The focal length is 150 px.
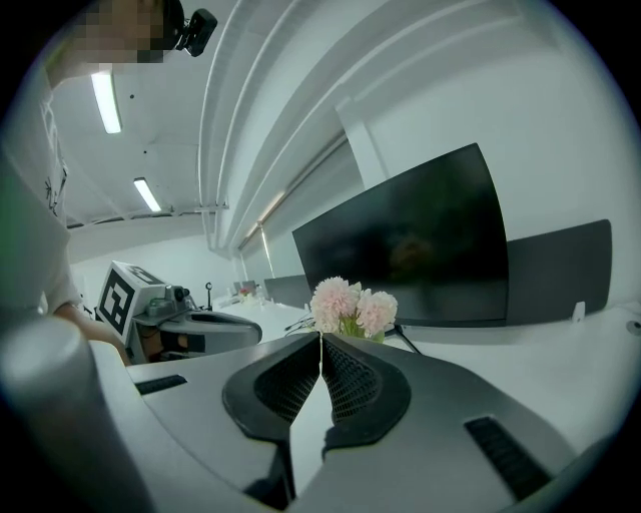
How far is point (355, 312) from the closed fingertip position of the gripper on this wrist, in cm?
8.8

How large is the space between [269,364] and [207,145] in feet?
4.21

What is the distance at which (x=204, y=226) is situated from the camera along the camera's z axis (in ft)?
6.44

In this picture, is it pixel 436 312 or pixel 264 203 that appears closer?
pixel 436 312

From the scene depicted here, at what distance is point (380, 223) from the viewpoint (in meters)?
0.34

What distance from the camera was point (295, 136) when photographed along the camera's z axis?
2.595 feet

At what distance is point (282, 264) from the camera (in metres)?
1.62

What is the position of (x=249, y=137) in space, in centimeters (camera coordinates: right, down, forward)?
(-57.2, -94.7, 95.7)

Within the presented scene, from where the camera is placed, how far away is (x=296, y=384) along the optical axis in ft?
0.25

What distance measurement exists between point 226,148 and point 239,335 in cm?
124.5

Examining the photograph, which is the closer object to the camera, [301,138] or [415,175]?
[415,175]

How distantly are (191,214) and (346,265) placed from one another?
421.8 centimetres

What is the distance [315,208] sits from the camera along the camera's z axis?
3.503 feet

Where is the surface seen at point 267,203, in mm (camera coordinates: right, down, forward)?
(-579, -568, 1532)

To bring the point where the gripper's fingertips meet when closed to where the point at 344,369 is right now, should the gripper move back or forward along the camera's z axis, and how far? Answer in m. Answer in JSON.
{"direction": "back", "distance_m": 0.029}

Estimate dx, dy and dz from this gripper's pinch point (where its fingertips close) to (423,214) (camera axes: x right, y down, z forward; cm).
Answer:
(21.2, -13.7, 16.1)

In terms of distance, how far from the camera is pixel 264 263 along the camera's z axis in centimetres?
203.3

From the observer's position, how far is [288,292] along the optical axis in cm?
106.5

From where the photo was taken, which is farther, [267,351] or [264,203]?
[264,203]

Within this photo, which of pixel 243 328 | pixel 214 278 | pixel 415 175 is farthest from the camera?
pixel 214 278

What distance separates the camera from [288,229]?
1.39m

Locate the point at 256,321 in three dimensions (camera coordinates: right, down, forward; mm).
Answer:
(-451, 449, 962)

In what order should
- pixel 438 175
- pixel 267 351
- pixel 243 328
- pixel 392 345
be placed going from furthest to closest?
pixel 392 345 → pixel 438 175 → pixel 243 328 → pixel 267 351

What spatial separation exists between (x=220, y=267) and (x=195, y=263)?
1.955 feet

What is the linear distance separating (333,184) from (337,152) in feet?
0.68

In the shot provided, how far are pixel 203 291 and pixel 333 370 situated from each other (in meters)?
3.74

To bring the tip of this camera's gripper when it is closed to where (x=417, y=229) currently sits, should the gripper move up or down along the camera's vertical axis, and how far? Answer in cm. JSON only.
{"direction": "up", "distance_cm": 10.9}
